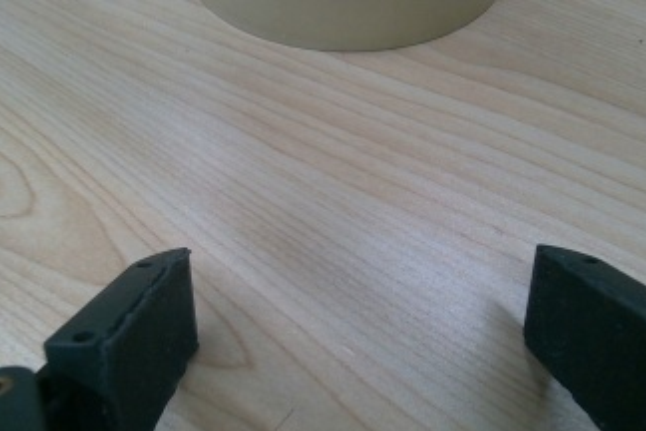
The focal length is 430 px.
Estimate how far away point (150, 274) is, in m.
0.074
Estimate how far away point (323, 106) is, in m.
0.137
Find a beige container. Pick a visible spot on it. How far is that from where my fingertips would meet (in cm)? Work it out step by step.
Where the fingertips would meet: at (357, 272), depth ≈ 11.2 cm
Beige container: at (347, 24), depth ≈ 14.1 cm
Forward = object depth − fingertip depth = 14.1 − 11.2 = 2.9 cm
Right of the fingertips ≈ -0.1 cm
Down from the fingertips ≈ -7.9 cm
Straight-line distance = √(forward² + right² + down²) = √(2.9² + (-0.1)² + (-7.9)²) = 8.4 cm
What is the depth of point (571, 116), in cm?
13.6
